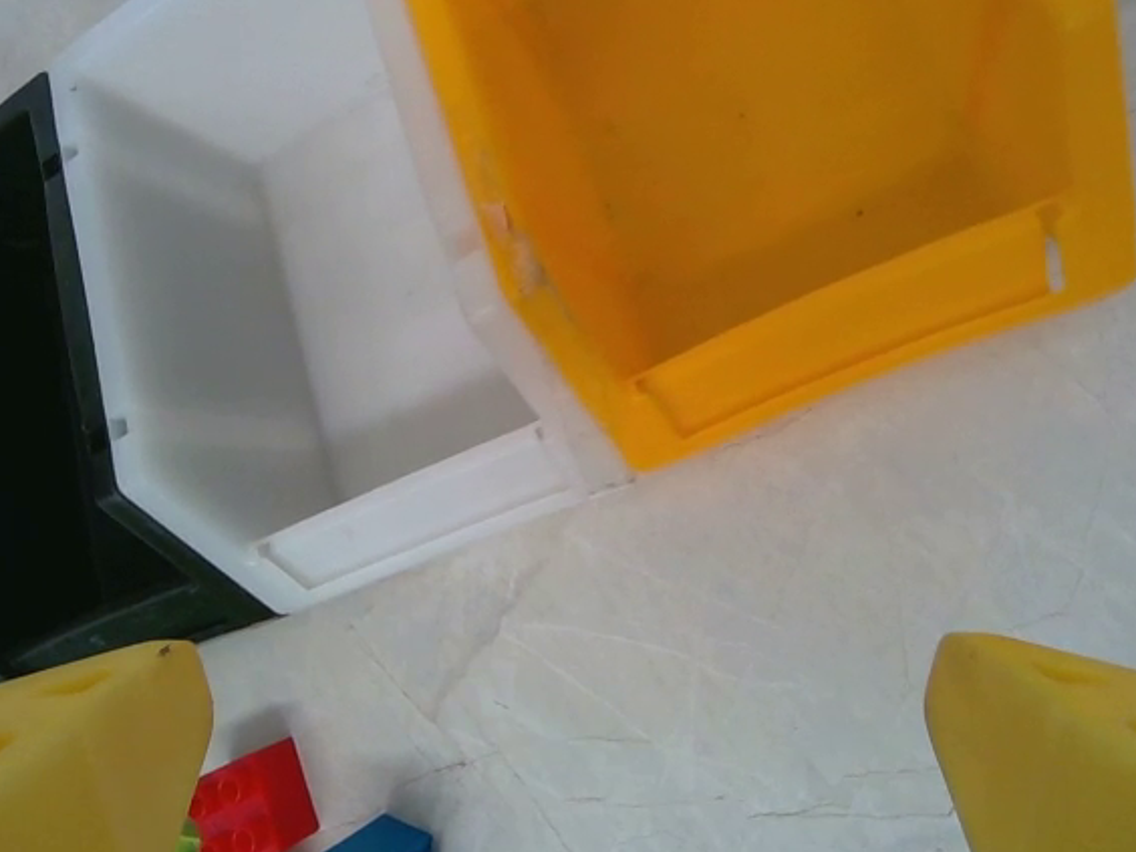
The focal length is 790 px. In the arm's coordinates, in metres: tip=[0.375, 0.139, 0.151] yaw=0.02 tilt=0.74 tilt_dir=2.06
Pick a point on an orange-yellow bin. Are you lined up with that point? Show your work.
Orange-yellow bin: pixel (824, 349)
Where the gripper would land, going straight down: (754, 590)
Error right in the picture ≈ 0.026 m
Error up in the picture ≈ 0.055 m
Picture right, in the arm's axes = (cos(yaw), sin(yaw)) = (cos(0.02), sin(0.02)) = (1.000, 0.020)
Picture up, in the arm's axes = (-sin(yaw), cos(yaw)) = (-0.020, 1.000)
Move = error right × picture right + error up × picture up = 0.026 × (1.000, 0.020) + 0.055 × (-0.020, 1.000) = (0.025, 0.056) m
New position = tip + move = (0.375, 0.139) + (0.025, 0.056) = (0.400, 0.195) m
Length of the move = √(0.025² + 0.056²) = 0.061 m
Lined up (within 0.02 m)? 0.061 ≥ 0.02, so no
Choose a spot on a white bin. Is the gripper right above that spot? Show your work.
White bin: pixel (401, 502)
Where the gripper would land, going straight down: (754, 590)
Error right in the picture ≈ -0.087 m
Error up in the picture ≈ 0.025 m
Picture right, in the arm's axes = (cos(yaw), sin(yaw)) = (cos(0.02), sin(0.02)) = (1.000, 0.020)
Picture up, in the arm's axes = (-sin(yaw), cos(yaw)) = (-0.020, 1.000)
Move = error right × picture right + error up × picture up = -0.087 × (1.000, 0.020) + 0.025 × (-0.020, 1.000) = (-0.087, 0.023) m
New position = tip + move = (0.375, 0.139) + (-0.087, 0.023) = (0.288, 0.162) m
Length of the move = √((-0.087)² + 0.023²) = 0.090 m
Lined up (within 0.02 m)? 0.090 ≥ 0.02, so no
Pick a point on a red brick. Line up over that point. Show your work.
Red brick: pixel (250, 798)
Where the gripper would land, going straight down: (754, 590)
Error right in the picture ≈ -0.159 m
Error up in the picture ≈ -0.067 m
Picture right, in the arm's axes = (cos(yaw), sin(yaw)) = (cos(0.02), sin(0.02)) = (1.000, 0.020)
Picture up, in the arm's axes = (-sin(yaw), cos(yaw)) = (-0.020, 1.000)
Move = error right × picture right + error up × picture up = -0.159 × (1.000, 0.020) + (-0.067) × (-0.020, 1.000) = (-0.158, -0.070) m
New position = tip + move = (0.375, 0.139) + (-0.158, -0.070) = (0.217, 0.069) m
Length of the move = √((-0.158)² + (-0.070)²) = 0.173 m
Already lined up (within 0.02 m)? 0.173 ≥ 0.02, so no
